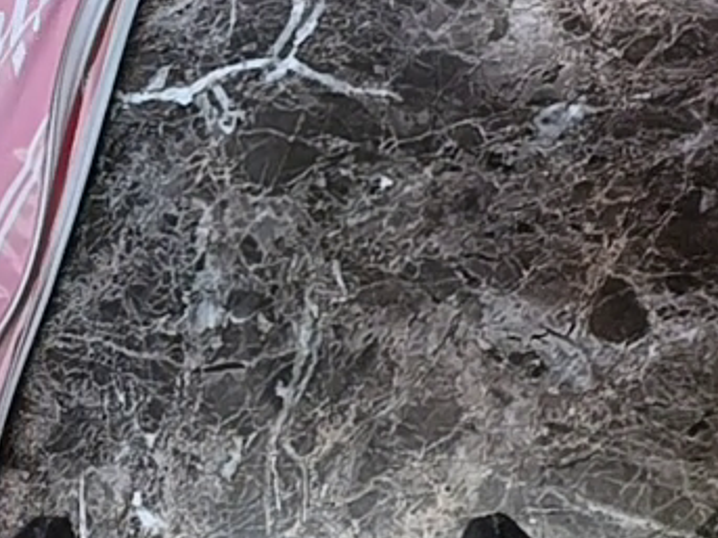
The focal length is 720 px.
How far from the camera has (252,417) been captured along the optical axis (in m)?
0.229

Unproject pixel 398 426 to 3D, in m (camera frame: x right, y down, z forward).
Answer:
(0.012, 0.045, 0.205)

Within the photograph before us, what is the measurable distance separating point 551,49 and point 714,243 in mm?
71

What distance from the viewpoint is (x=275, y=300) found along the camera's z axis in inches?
9.01

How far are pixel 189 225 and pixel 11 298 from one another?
0.289 feet

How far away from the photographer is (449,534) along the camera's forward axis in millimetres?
194

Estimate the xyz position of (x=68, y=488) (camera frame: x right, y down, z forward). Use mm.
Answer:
(-115, 92, 266)

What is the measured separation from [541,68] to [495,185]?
3.6cm

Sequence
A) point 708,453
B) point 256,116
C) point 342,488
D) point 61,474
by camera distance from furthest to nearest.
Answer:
point 61,474
point 256,116
point 342,488
point 708,453

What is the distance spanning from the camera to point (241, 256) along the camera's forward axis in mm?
237

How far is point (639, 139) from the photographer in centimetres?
18.0

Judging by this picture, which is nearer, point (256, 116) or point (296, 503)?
point (296, 503)

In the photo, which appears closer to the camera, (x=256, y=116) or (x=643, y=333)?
(x=643, y=333)

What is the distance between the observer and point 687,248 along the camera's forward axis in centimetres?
17.2

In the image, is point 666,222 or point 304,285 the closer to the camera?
point 666,222

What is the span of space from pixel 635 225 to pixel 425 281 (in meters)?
0.061

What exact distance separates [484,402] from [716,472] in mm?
66

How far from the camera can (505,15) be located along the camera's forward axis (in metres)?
0.201

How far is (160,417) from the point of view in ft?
0.809

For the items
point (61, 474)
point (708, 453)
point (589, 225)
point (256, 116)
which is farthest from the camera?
point (61, 474)

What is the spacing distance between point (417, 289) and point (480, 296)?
19mm

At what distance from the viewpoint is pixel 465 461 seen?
195mm

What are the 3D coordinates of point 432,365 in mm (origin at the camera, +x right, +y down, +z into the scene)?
(21, 27, 202)
